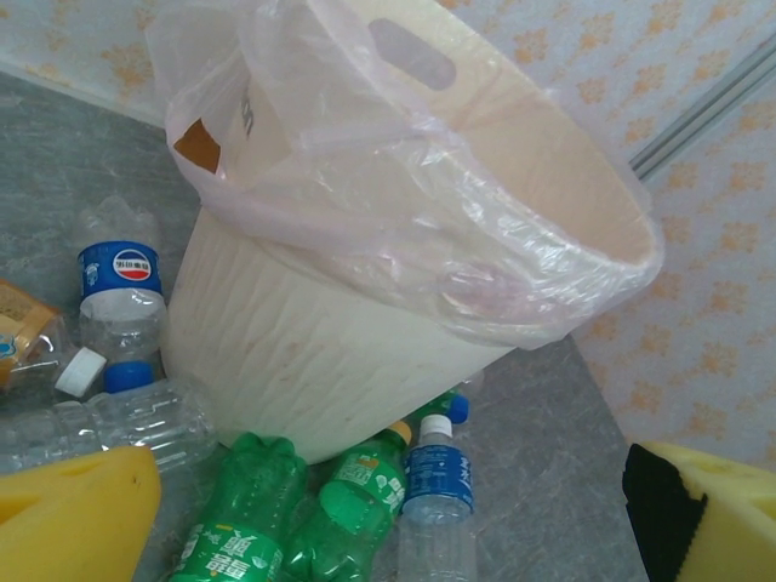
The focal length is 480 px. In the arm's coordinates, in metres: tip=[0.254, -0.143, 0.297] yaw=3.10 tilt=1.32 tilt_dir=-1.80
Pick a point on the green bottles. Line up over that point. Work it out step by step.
Green bottles: at (352, 509)
Spot straight below the gripper: below the image
Offset right in the image ≈ 0.128 m
Offset up in the image ≈ 0.096 m
Image right, in the arm's axes = (cos(yaw), sin(yaw)) = (cos(3.10), sin(3.10)) = (-0.999, 0.042)
Image up, in the arm's axes = (-sin(yaw), cos(yaw)) = (-0.042, -0.999)
Move = offset right * image right + offset up * image up = 0.128 * (-0.999, 0.042) + 0.096 * (-0.042, -0.999) = (-0.132, -0.091) m
Goal = tip + move = (0.254, -0.143) + (-0.132, -0.091) = (0.122, -0.234) m
Length of the move = sqrt((-0.132)^2 + (-0.091)^2) = 0.160 m
Lined up to begin with (within 0.02 m)? 0.160 >= 0.02, so no
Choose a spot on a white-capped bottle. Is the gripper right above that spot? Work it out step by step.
White-capped bottle: at (434, 485)
Spot straight below the gripper: below the image
Offset right in the image ≈ 0.203 m
Offset up in the image ≈ 0.132 m
Image right, in the arm's axes = (cos(yaw), sin(yaw)) = (cos(3.10), sin(3.10)) = (-0.999, 0.042)
Image up, in the arm's axes = (-sin(yaw), cos(yaw)) = (-0.042, -0.999)
Move = offset right * image right + offset up * image up = 0.203 * (-0.999, 0.042) + 0.132 * (-0.042, -0.999) = (-0.208, -0.123) m
Goal = tip + move = (0.254, -0.143) + (-0.208, -0.123) = (0.046, -0.266) m
Length of the move = sqrt((-0.208)^2 + (-0.123)^2) = 0.242 m
Lined up (within 0.02 m)? 0.242 >= 0.02, so no
